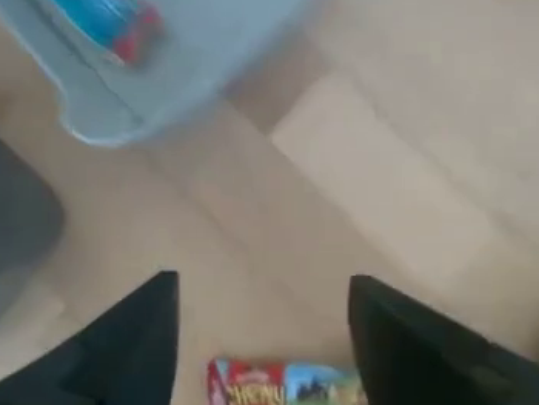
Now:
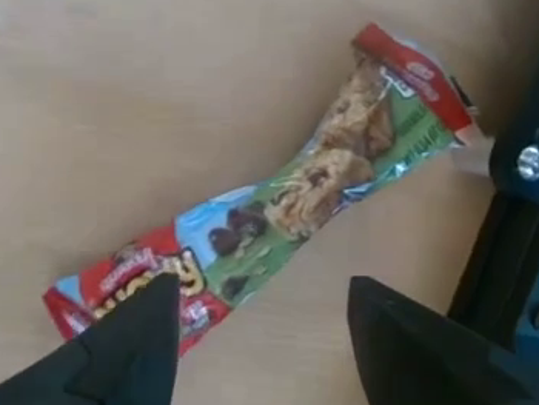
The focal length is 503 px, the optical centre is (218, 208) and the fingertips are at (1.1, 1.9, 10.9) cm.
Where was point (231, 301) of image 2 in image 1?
out of view
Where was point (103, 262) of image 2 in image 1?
[243, 365]
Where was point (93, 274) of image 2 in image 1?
[235, 368]
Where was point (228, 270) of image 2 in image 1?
out of view
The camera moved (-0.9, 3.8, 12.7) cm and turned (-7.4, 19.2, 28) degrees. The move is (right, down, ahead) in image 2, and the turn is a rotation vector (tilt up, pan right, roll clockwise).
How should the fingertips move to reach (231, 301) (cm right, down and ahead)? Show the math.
In image 1: out of view, so can't triangulate
Depth ≈ 13.5 cm
Right of the camera = (x - centre x) · depth / focal length = (231 - 218) · 13.5 / 503 = 0.3 cm
Down from the camera = (y - centre y) · depth / focal length = (301 - 208) · 13.5 / 503 = 2.5 cm
From the fingertips = (right, down, depth) - fingertips = (0.3, 2.5, 13.5) - (1.1, 1.9, 10.9) = (-0.8, 0.6, 2.6) cm
Between the fingers? no
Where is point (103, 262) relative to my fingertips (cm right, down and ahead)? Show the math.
In image 1: (243, 365)
Lens distortion: small
Corrected for the turn = (243, 365) rotated by (7.4, -19.2, -28) degrees = (135, 311)
Parallax in y = 311 - 262 = 49 px
Pixels from centre = 311 - 208 = 103 px
Depth = (focal length · move down - pixels from centre · move ahead) / parallax = (503 · 3.8 - 103 · 12.7) / 49 = (1911.4 - 1308.1) / 49 = 603.3 / 49 = 12.3 cm
Right of the camera = (x - centre x) · depth / focal length = (103 - 218) · 12.3 / 503 = -2.8 cm
Down from the camera = (y - centre y) · depth / focal length = (262 - 208) · 12.3 / 503 = 1.3 cm
From the fingertips = (right, down, depth) - fingertips = (-2.8, 1.3, 12.3) - (1.1, 1.9, 10.9) = (-3.9, -0.6, 1.4) cm
Between the fingers? maybe
